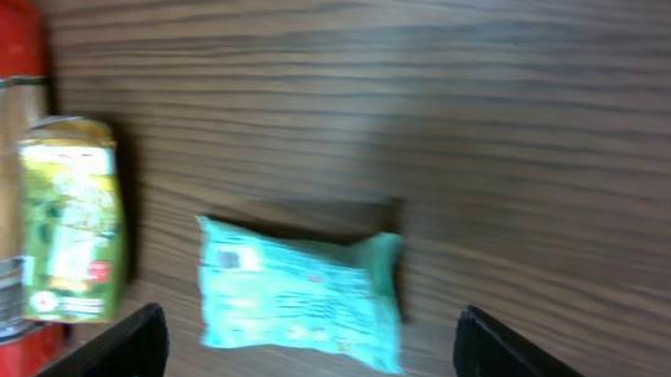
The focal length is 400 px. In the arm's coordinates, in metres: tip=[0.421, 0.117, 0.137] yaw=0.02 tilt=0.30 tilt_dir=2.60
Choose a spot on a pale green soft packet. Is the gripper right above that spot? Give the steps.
Pale green soft packet: pixel (297, 293)
Where the gripper would land: (375, 176)
Gap right in the image ≈ -0.040 m
Gap up in the image ≈ -0.068 m
Image right, in the arm's axes = (cos(yaw), sin(yaw)) = (cos(0.02), sin(0.02)) = (1.000, 0.020)
Image up, in the arm's axes = (-sin(yaw), cos(yaw)) = (-0.020, 1.000)
Move = gap right × image right + gap up × image up = -0.040 × (1.000, 0.020) + (-0.068) × (-0.020, 1.000) = (-0.039, -0.069) m
Goal = tip + move = (0.421, 0.117) + (-0.039, -0.069) = (0.382, 0.048) m
Distance to move = √((-0.039)² + (-0.069)²) = 0.079 m
Lined up (within 0.02 m)? 0.079 ≥ 0.02, so no
